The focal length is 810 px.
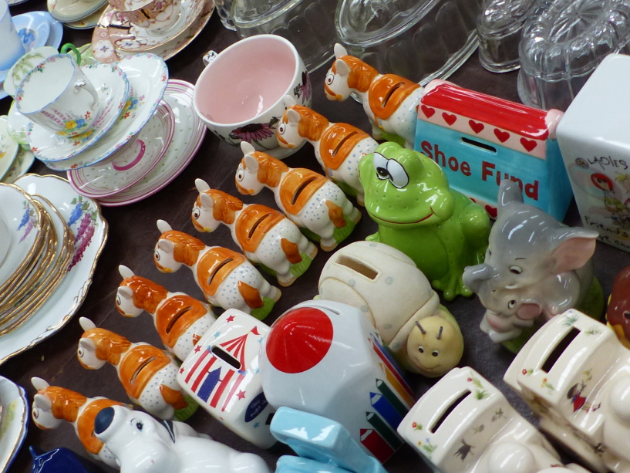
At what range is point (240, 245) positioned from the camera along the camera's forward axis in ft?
3.51

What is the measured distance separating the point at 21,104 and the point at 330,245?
55 cm

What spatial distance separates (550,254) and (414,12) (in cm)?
49

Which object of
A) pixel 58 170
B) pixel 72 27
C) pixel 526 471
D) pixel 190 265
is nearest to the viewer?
pixel 526 471

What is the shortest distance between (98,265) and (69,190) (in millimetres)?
162

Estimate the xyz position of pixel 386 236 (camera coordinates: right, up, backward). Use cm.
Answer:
(8, 0, -95)

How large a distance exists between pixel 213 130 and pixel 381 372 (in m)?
0.49

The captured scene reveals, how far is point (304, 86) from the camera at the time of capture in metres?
1.16

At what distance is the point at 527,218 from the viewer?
0.80 meters

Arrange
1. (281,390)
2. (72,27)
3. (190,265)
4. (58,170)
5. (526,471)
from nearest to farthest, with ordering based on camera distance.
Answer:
(526,471) → (281,390) → (190,265) → (58,170) → (72,27)

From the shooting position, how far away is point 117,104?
1263 mm

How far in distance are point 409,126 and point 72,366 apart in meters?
0.59

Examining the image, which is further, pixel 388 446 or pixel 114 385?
pixel 114 385

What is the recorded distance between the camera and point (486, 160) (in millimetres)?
950

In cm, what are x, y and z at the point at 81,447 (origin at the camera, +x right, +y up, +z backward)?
(-31, -28, -106)

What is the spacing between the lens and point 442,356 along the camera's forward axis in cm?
89

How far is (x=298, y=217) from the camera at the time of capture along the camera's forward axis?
1052 mm

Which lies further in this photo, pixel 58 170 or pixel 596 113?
pixel 58 170

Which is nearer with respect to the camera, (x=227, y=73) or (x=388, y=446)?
(x=388, y=446)

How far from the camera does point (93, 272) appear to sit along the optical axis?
1.22 meters

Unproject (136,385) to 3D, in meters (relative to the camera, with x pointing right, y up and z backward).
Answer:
(-0.22, -0.18, -0.98)

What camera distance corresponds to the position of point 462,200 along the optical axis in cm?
95

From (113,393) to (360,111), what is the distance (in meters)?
0.55
